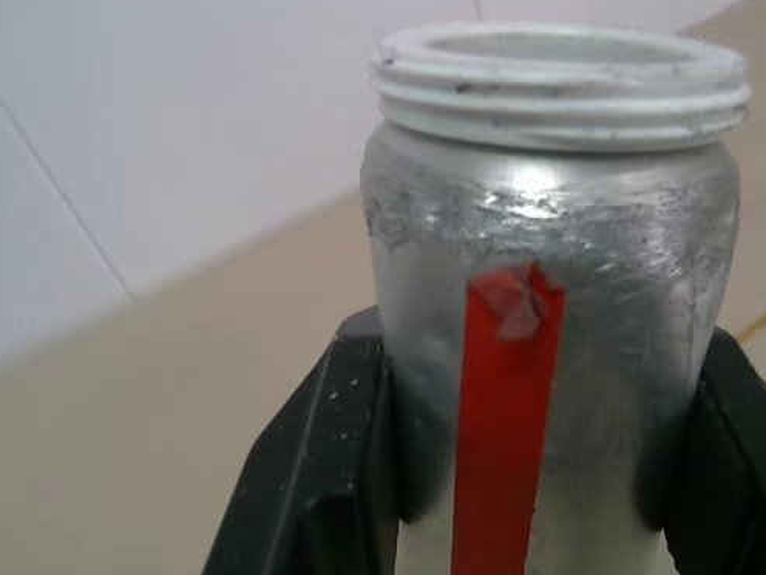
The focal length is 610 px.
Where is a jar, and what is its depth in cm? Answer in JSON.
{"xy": [552, 294], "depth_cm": 5.8}
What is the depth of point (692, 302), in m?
0.063
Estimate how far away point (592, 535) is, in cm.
7.2
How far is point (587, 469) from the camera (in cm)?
6.6
